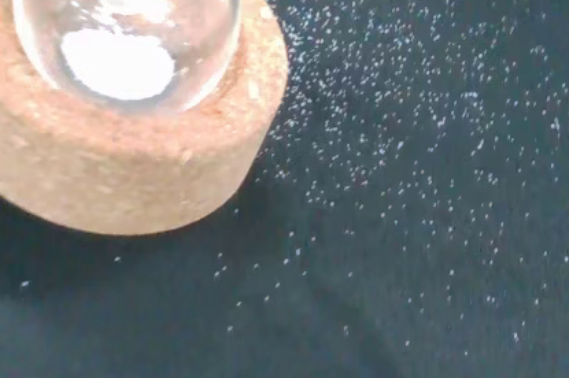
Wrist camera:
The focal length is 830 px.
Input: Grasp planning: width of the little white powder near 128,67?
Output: Roughly 1.3 centimetres
